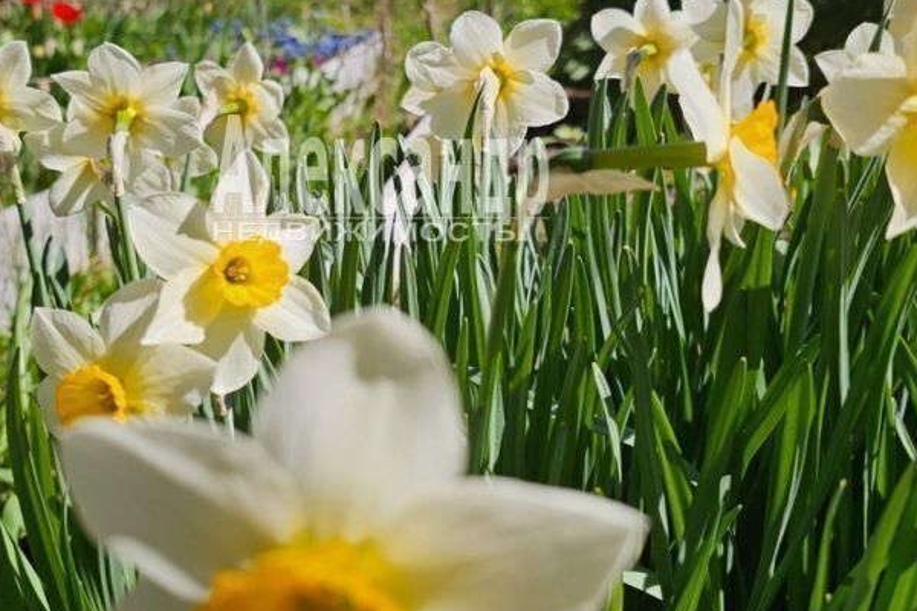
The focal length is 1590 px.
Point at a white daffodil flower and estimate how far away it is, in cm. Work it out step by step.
Location: (732, 156)
Edge pixels: (714, 309), (729, 0)
Size in the image = √((729 − 714)² + (309 − 0)²) = 309 px
True size ≈ 9.0 cm
Depth = focal length × true size ÷ size in the image = 1590 × 9.0 ÷ 309 = 46.3 cm
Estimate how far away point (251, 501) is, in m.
0.345
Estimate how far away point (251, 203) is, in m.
0.519
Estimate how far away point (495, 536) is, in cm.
34.3
